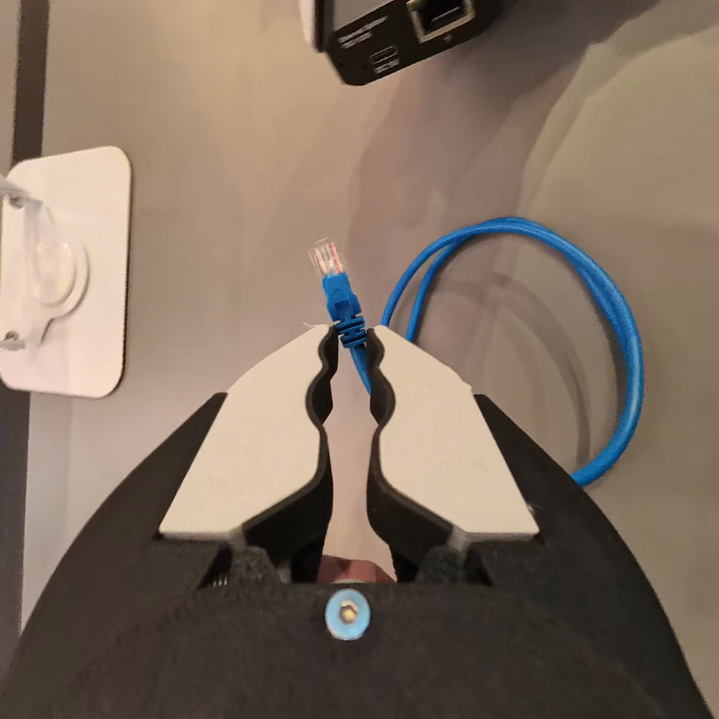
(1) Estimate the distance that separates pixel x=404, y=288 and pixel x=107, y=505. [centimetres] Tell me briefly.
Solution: Estimated: 21.5 centimetres.
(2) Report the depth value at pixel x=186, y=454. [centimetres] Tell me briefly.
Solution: It's about 7.6 centimetres away.
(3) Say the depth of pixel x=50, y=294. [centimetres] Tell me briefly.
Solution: Roughly 33.7 centimetres.
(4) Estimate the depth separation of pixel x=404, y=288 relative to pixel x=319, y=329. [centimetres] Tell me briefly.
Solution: 13.2 centimetres farther.
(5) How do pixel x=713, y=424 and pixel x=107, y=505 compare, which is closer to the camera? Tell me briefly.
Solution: Pixel x=107, y=505 sits closer.
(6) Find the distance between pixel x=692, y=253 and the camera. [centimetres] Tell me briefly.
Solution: Roughly 20.5 centimetres.
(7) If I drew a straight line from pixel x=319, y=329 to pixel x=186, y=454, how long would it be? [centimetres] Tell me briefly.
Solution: Around 5.8 centimetres, point to point.
